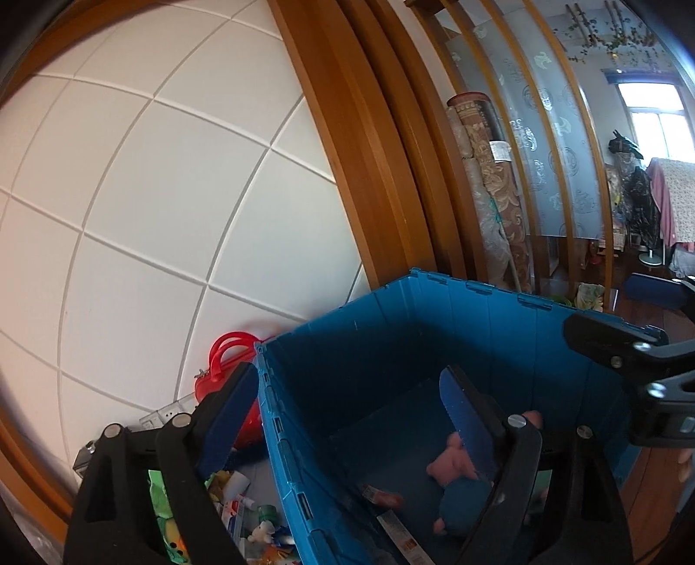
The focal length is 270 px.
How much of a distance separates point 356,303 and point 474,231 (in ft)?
1.952

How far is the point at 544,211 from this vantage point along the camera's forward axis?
1006 millimetres

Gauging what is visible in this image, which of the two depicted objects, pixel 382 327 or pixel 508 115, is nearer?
pixel 382 327

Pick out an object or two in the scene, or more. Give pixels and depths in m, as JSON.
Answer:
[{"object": "open blue crate", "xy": [390, 338], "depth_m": 0.619}, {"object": "red toy handbag", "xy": [220, 370], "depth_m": 0.575}, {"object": "pig", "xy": [452, 464], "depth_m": 0.341}]

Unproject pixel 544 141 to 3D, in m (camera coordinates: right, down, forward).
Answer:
(0.914, -0.702, 0.820)

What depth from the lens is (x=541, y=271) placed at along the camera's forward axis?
1.138m

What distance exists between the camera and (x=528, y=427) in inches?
2.55

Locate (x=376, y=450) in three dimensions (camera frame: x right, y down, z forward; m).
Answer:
(0.065, 0.338, 0.505)

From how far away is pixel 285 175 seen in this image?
2.273ft

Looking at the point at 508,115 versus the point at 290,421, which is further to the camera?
the point at 508,115

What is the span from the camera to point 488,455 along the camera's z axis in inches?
2.50

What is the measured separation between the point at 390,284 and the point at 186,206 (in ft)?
1.828

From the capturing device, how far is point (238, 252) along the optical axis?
66.6 cm

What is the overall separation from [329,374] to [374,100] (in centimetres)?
74.8

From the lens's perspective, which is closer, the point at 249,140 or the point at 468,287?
the point at 468,287

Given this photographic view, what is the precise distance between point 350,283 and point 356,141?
0.431 metres

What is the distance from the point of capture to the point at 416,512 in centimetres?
33.0

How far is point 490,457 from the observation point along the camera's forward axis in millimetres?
62
